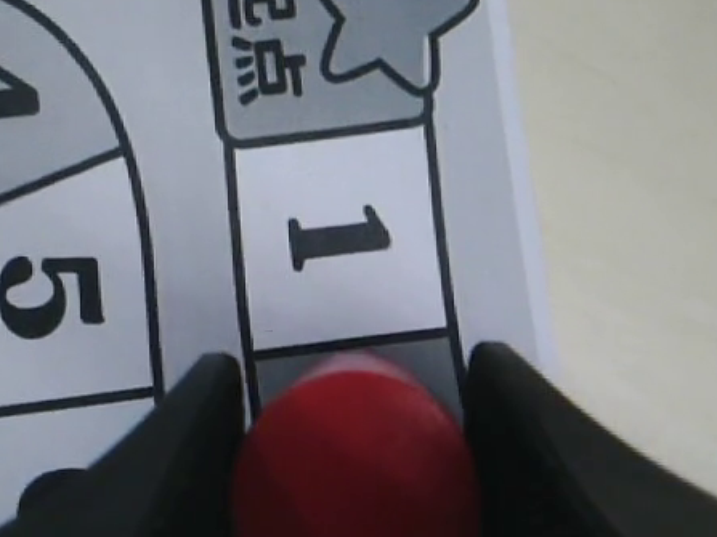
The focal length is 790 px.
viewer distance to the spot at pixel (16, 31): 17.9 cm
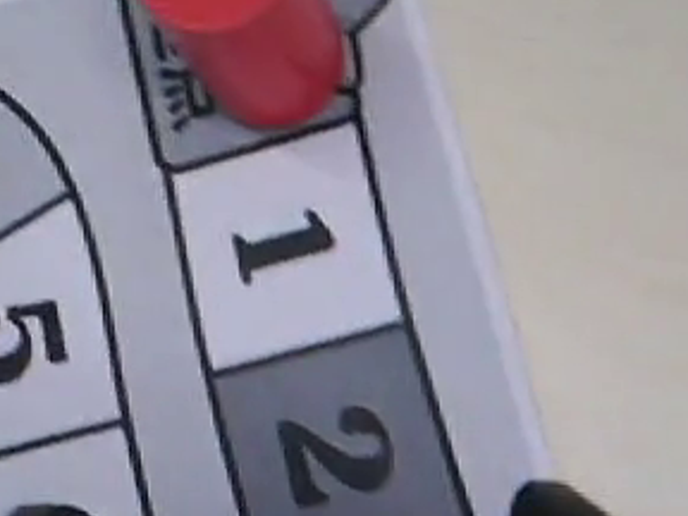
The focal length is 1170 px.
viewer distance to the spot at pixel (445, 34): 26.9 cm
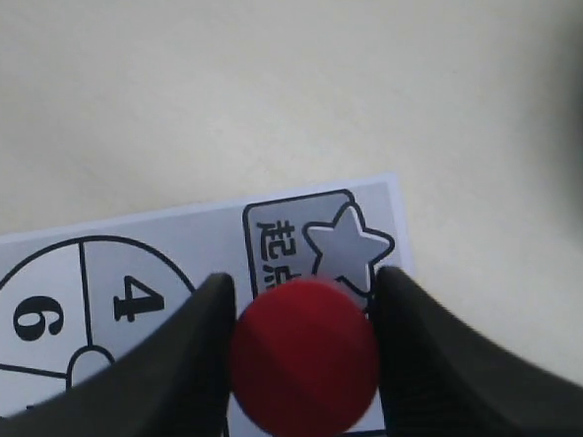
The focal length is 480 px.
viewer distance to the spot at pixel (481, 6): 21.0 cm
